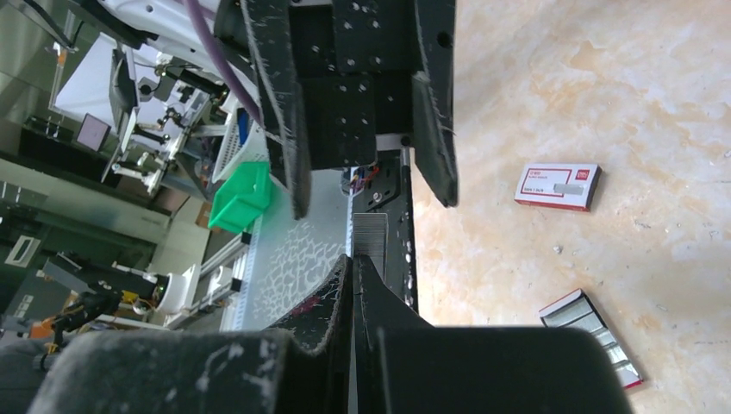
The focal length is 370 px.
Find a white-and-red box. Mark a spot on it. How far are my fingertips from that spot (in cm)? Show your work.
Where the fingertips would meet: pixel (355, 261), depth: about 14.9 cm
White-and-red box: pixel (557, 185), depth: about 33.1 cm
Forward = object depth - fingertip depth = 33.1 - 14.9 = 18.2 cm
Right of the fingertips: about 17.5 cm
Down from the fingertips: about -4.2 cm
Distance = sqrt(forward^2 + right^2 + down^2) = sqrt(18.2^2 + 17.5^2 + (-4.2)^2) = 25.6 cm
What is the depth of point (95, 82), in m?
3.311
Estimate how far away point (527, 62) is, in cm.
43.1
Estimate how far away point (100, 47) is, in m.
3.244
